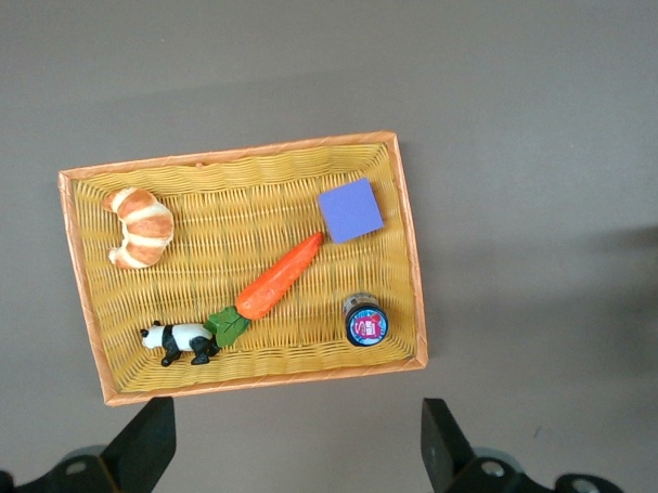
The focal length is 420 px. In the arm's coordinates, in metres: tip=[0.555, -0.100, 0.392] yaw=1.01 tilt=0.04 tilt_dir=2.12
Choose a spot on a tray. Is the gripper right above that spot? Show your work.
Tray: pixel (408, 249)
Spot straight below the gripper: (311, 297)
Offset right in the picture ~ 0.114 m
Offset up in the picture ~ 0.061 m
Picture right, in the arm's axes = (cos(yaw), sin(yaw)) = (cos(1.01), sin(1.01)) = (0.532, 0.847)
Picture up, in the arm's axes = (-sin(yaw), cos(yaw)) = (-0.847, 0.532)
Move = offset right * picture right + offset up * picture up = 0.114 * (0.532, 0.847) + 0.061 * (-0.847, 0.532) = (0.009, 0.129) m
New position = tip + move = (0.555, -0.100) + (0.009, 0.129) = (0.564, 0.029) m
Distance to move = sqrt(0.009**2 + 0.129**2) = 0.129 m
Lined up (within 0.02 m)? 0.129 >= 0.02, so no
